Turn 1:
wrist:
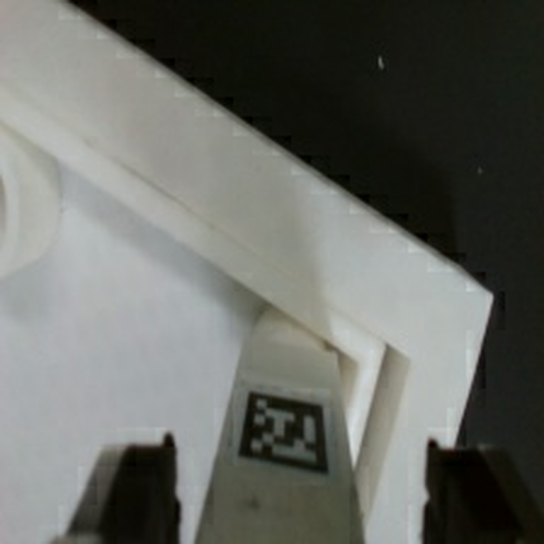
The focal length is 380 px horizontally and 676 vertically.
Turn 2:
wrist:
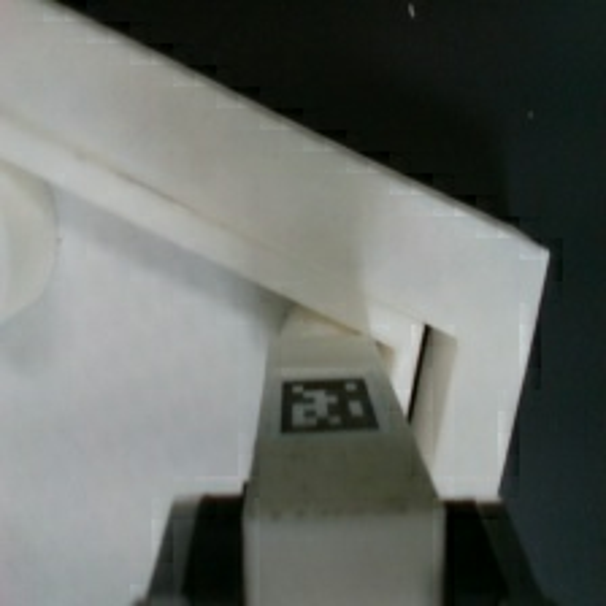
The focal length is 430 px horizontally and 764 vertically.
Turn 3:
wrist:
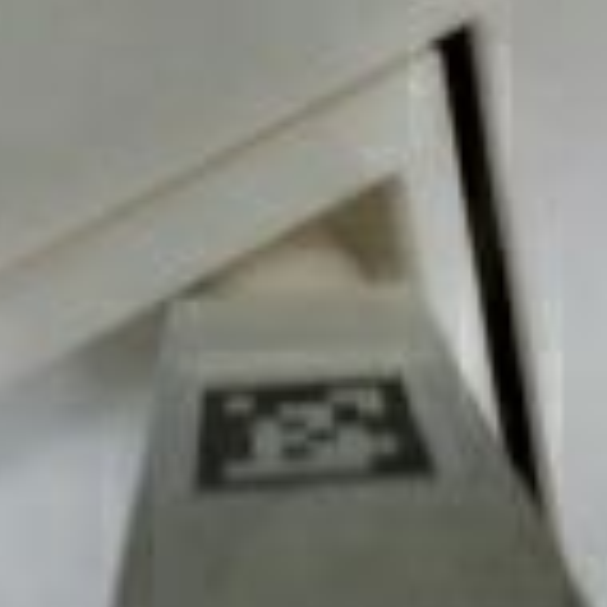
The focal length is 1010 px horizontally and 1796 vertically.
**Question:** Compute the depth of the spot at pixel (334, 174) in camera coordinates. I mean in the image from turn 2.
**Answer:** 120 mm

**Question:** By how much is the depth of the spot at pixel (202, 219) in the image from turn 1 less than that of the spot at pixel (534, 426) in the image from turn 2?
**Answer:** 29 mm

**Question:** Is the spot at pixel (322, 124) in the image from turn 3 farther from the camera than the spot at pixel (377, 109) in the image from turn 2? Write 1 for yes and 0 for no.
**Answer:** 0

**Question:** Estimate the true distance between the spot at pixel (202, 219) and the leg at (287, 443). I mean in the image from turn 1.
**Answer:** 54 mm

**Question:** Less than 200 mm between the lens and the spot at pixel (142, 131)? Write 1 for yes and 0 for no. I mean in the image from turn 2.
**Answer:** 1

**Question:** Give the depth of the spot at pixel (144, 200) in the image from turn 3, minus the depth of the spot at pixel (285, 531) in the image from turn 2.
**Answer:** 61 mm

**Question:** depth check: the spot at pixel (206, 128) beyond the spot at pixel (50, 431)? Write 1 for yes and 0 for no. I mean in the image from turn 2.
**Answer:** 0

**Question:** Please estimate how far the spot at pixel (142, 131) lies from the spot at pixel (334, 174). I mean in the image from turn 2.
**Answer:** 55 mm

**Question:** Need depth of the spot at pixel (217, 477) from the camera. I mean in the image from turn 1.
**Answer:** 70 mm

